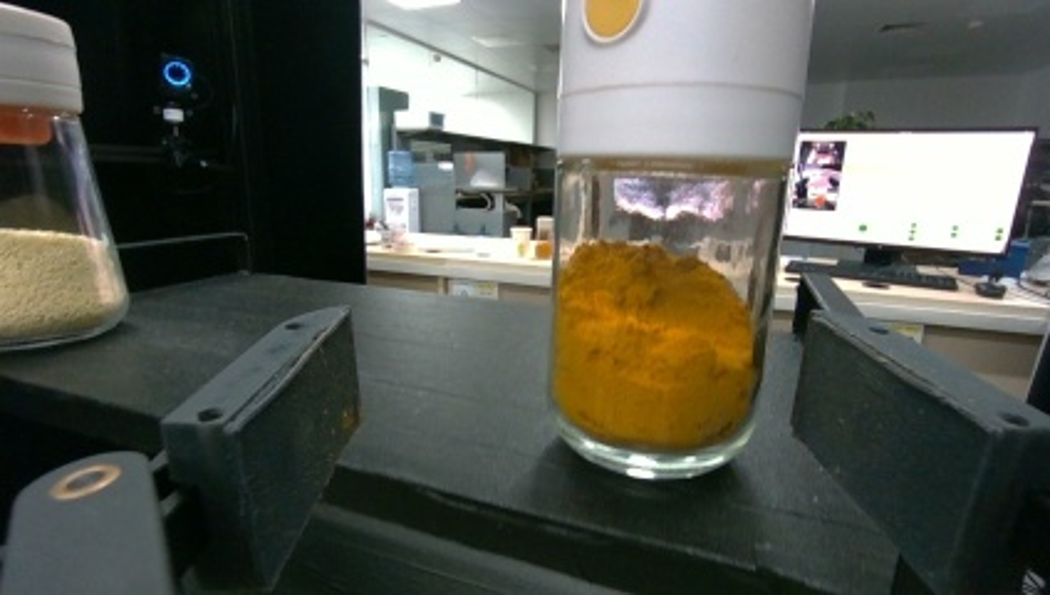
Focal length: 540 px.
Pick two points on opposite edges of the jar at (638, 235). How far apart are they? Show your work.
Physical span ≈ 5.1 cm
Edges: (554, 232), (779, 241)
Span in the image = √((779 − 554)² + (241 − 232)²) = 225 px
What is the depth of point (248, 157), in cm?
132.5
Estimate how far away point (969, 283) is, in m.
1.392
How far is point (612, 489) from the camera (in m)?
0.126
